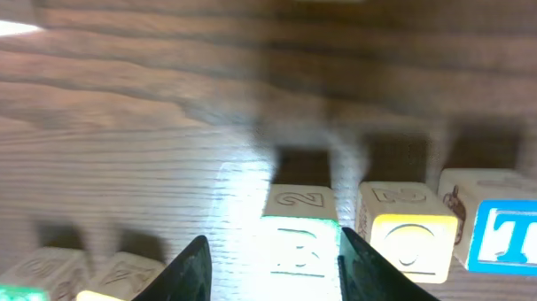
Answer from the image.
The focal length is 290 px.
Give me the side offset to the cube at (x=501, y=203), measured from the fingertips. right by 81 mm
The cube at (x=501, y=203): does the gripper go up or down in its camera picture to point straight at it? up
how far forward must the claw go to be level with the cube at (x=501, y=203) 11 mm
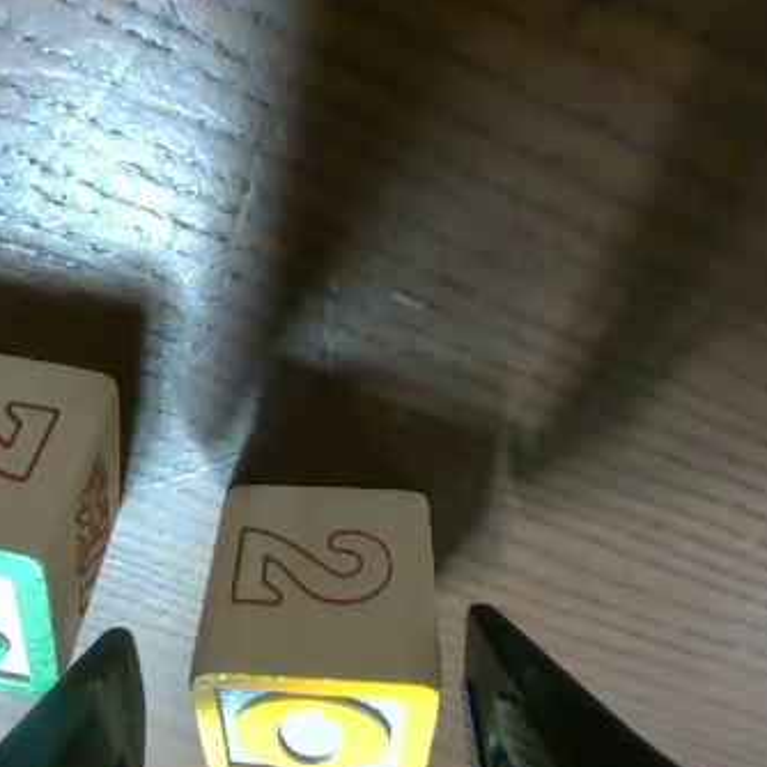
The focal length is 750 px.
Give me the side offset to the cube at (x=315, y=671), measured from the fingertips. right by 4 mm
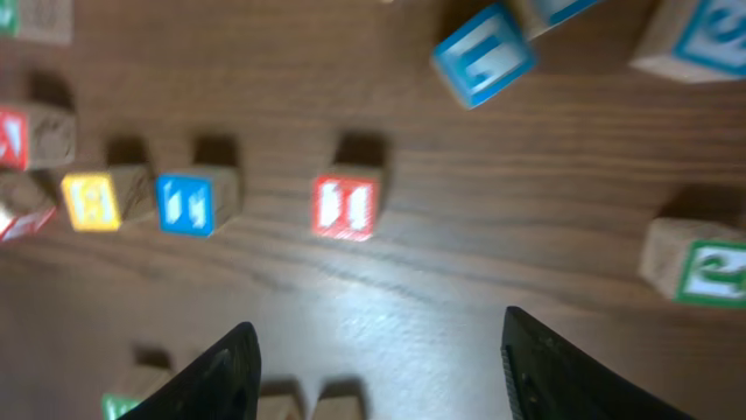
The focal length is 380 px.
Give me the side offset to the cube at (x=483, y=57), measured from the fingertips. right by 46 mm
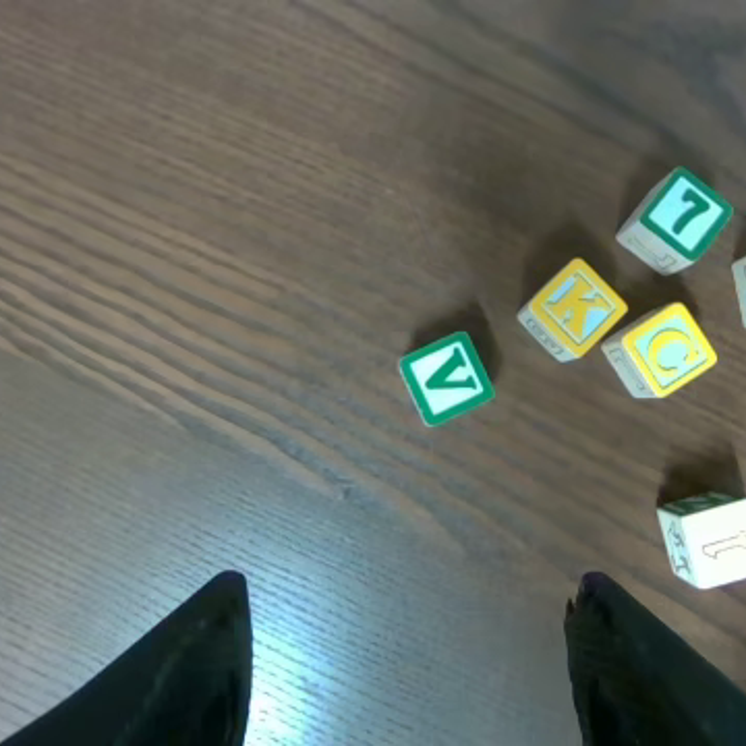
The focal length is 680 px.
Give me the side offset to the yellow-faced cube at (x=572, y=311), measured from the fingertips. right by 68 mm
